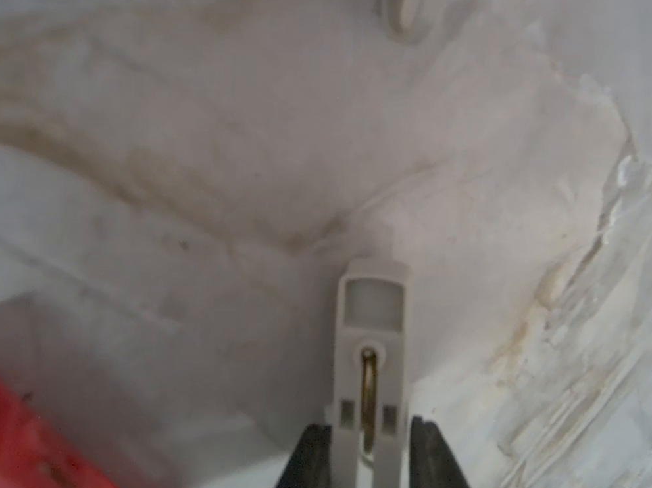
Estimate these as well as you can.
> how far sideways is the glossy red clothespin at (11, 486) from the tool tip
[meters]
left by 0.048
